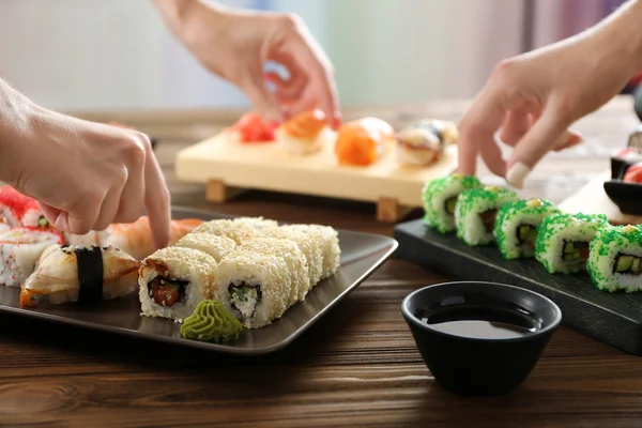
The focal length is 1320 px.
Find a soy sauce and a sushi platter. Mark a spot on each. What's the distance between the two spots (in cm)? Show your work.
Soy sauce: at (483, 321), depth ≈ 72.6 cm
Sushi platter: at (325, 161), depth ≈ 109.0 cm
Gap across the image ≈ 13.3 cm
Depth gap = 109.0 − 72.6 = 36.4 cm
Distance = √(gap across the image² + depth gap²) = √(13.3² + 36.4²) = 38.8 cm
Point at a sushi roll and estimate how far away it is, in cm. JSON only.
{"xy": [79, 275], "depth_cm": 79.6}
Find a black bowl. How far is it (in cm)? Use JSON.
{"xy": [476, 348], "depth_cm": 68.3}
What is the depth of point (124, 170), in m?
0.79
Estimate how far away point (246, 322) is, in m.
0.76
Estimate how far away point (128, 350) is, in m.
0.76
